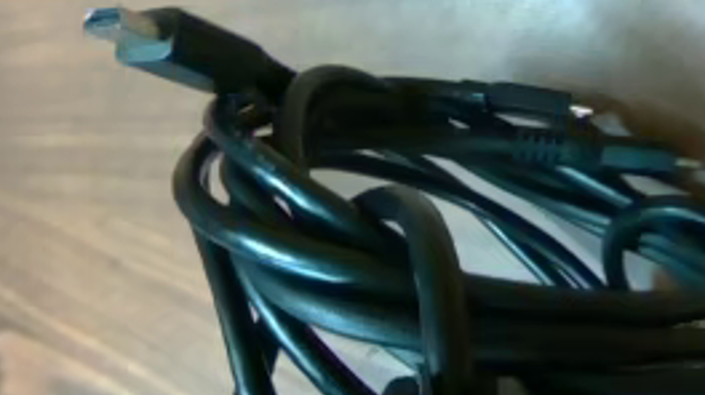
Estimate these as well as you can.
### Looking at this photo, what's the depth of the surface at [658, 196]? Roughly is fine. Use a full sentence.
Relative to the camera, the surface at [658, 196] sits at a depth of 8 in.

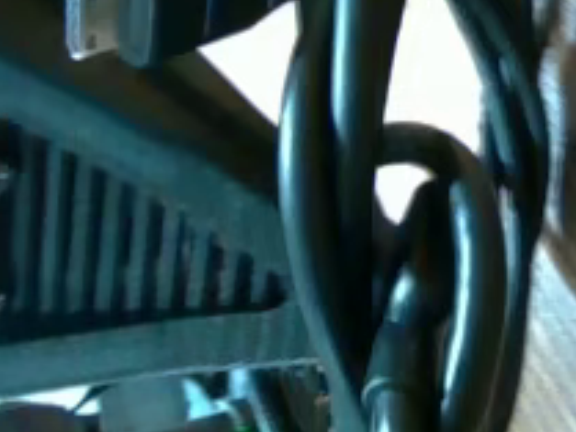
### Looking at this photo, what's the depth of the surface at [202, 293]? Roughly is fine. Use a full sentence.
Relative to the camera, the surface at [202, 293] sits at a depth of 5 in.

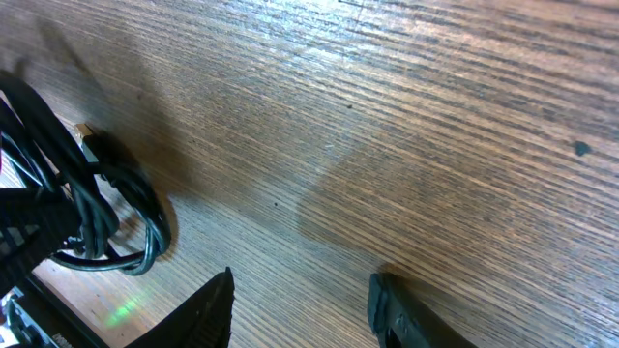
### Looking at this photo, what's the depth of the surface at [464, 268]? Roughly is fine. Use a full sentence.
Relative to the camera, the surface at [464, 268] sits at a depth of 3 in.

